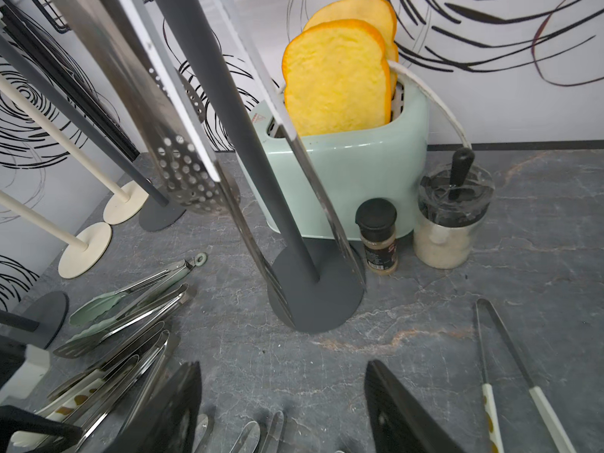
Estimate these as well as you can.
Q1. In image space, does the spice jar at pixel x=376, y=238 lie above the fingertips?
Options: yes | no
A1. yes

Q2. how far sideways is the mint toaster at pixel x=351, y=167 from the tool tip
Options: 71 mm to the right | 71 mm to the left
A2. 71 mm to the right

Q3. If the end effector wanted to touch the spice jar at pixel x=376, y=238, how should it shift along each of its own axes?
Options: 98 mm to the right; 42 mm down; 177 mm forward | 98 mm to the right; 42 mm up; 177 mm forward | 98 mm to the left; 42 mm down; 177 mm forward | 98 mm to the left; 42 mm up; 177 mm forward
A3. 98 mm to the right; 42 mm down; 177 mm forward

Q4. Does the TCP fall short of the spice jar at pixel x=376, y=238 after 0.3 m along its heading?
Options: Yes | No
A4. No

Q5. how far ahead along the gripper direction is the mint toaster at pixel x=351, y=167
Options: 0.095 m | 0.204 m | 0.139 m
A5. 0.204 m

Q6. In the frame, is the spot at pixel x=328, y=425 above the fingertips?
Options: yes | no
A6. no

